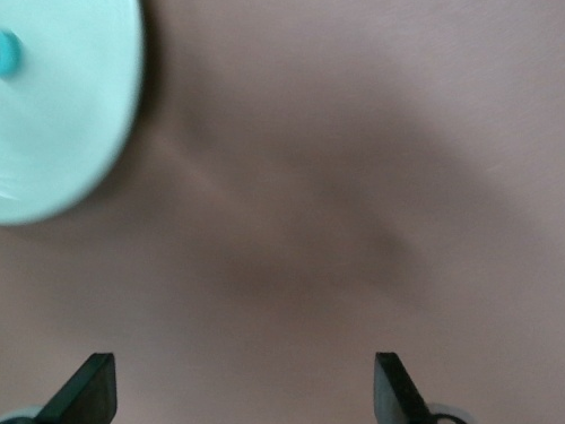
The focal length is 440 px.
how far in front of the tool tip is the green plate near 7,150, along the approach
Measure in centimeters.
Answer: 8.5 centimeters
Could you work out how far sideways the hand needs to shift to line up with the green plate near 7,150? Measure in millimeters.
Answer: left by 138 millimeters
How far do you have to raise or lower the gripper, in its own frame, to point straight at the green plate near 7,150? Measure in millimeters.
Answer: up by 80 millimeters
